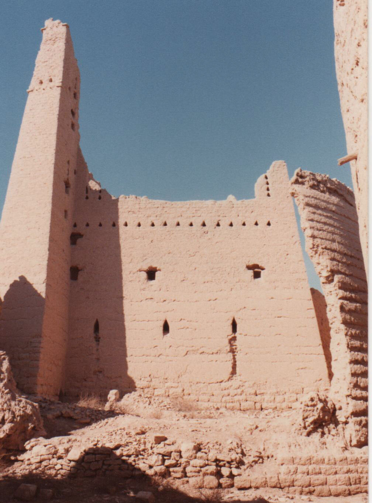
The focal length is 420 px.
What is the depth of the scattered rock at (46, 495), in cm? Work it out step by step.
Edge pixels: (38, 494), (53, 494)
Real size: about 19.9 cm
Apparent size = 53 - 38 = 15 px
Depth = focal length * real size / apparent size = 420 * 19.9 / 15 = 557.2 cm
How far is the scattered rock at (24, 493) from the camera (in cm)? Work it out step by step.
Edge pixels: (15, 492), (36, 492)
Real size: about 27.8 cm
Apparent size = 36 - 15 = 21 px
Depth = focal length * real size / apparent size = 420 * 27.8 / 21 = 556.0 cm
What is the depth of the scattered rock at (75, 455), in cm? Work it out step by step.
Edge pixels: (67, 454), (83, 454)
Real size: about 24.9 cm
Apparent size = 83 - 67 = 16 px
Depth = focal length * real size / apparent size = 420 * 24.9 / 16 = 653.6 cm
